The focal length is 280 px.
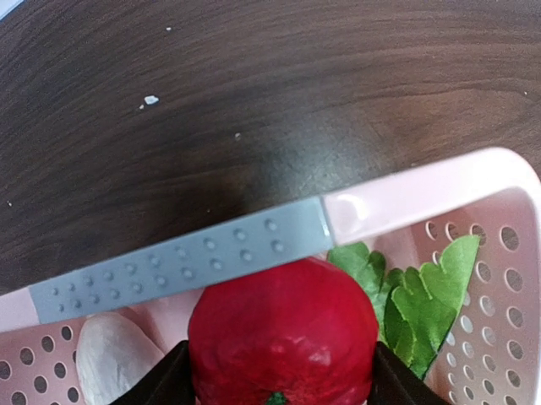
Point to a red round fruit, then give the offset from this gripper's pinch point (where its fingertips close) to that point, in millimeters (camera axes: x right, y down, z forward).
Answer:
(283, 333), offset (0, -21, -24)

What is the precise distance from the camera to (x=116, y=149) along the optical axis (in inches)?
5.39

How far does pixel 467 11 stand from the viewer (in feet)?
0.46

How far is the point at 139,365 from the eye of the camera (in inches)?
3.98

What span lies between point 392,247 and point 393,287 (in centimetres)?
2.3

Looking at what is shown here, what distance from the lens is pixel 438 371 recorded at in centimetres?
13.3

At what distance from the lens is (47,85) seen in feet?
0.44

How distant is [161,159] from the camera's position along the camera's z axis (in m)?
0.14

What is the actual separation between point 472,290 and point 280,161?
0.11 metres

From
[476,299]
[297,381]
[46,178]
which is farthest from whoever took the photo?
[46,178]

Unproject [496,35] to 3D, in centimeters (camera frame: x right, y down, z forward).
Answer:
(16.5, -13.3, 14.1)

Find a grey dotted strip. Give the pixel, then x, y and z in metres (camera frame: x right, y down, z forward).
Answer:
(182,257), at (-0.019, 0.009, 0.055)

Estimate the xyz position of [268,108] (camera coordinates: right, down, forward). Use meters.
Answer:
(-0.005, -0.052, 0.138)

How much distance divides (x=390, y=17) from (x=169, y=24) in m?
0.14

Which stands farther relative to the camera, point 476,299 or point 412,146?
point 412,146

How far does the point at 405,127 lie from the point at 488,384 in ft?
0.45

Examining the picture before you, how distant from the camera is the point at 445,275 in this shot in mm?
90

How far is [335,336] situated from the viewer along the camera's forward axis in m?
0.07

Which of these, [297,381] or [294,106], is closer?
[297,381]
